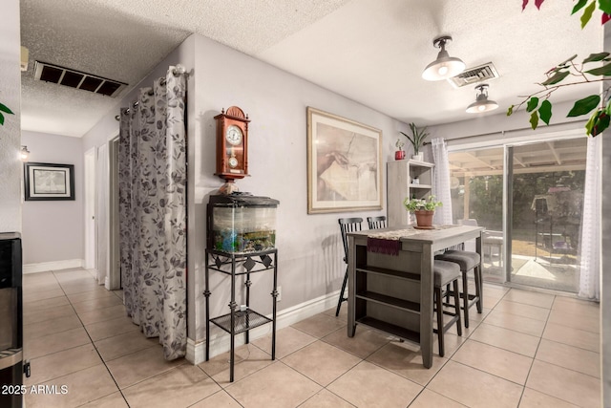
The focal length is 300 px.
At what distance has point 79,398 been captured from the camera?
6.02 feet

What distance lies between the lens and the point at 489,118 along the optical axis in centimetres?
438

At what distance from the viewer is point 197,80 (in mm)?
2258

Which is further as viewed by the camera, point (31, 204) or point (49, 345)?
point (31, 204)

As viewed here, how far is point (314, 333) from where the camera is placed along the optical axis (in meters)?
2.71

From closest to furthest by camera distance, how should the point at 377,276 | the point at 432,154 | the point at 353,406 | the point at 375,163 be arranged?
the point at 353,406
the point at 377,276
the point at 375,163
the point at 432,154

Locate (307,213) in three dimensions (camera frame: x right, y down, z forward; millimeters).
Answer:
(25, 98, 3086)

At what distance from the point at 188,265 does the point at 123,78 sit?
2.07 m

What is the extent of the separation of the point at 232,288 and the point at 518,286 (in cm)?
405

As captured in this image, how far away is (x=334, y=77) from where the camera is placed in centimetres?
306

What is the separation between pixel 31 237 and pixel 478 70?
22.2 feet

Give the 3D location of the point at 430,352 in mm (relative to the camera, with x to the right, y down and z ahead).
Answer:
(894, 1062, 2150)

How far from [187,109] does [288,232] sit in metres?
1.39

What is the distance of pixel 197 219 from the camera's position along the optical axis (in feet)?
7.42

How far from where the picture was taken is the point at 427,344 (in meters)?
2.16

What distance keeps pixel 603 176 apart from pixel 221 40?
246 cm

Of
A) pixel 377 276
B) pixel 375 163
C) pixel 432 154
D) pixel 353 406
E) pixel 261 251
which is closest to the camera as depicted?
pixel 353 406

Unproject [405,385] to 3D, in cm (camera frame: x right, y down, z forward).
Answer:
(65, 119, 197)

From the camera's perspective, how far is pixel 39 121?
445 cm

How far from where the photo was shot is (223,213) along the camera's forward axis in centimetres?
215

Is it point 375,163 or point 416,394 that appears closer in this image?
point 416,394

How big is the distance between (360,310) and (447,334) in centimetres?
80
